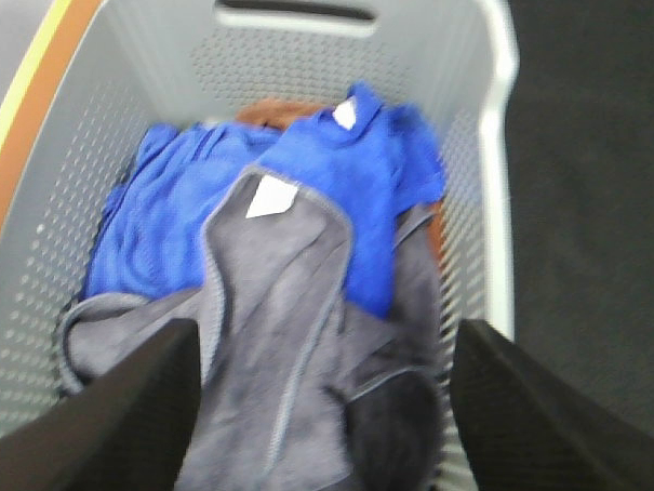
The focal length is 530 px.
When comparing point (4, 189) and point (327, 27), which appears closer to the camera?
point (4, 189)

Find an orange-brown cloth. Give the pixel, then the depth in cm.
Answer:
[277,111], 44.9 cm

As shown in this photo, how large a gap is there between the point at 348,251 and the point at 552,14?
373mm

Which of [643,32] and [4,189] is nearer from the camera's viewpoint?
[4,189]

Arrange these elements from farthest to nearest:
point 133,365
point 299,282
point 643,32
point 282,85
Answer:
point 643,32 > point 282,85 > point 299,282 > point 133,365

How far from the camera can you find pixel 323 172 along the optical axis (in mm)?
377

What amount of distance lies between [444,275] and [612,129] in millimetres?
239

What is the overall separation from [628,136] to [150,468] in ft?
1.695

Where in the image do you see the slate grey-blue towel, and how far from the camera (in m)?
(291, 361), 0.315 m

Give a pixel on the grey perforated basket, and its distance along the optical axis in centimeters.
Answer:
[470,111], 33.5 centimeters

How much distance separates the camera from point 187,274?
1.176ft

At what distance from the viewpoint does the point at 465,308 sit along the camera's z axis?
0.330 m

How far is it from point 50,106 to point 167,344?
25.8 cm

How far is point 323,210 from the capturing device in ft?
1.173

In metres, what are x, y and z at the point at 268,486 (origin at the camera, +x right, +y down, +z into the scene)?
(-0.032, 0.132, 0.303)

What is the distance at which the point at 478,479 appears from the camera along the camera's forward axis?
108mm

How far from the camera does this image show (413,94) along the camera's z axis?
1.384 ft

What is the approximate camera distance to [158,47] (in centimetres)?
38.8

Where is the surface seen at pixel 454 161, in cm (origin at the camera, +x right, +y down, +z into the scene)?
(9.0, -5.9, 37.4)

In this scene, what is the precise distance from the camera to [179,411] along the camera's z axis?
0.350 feet

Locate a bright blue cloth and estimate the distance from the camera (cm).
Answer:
(341, 171), 39.0 cm
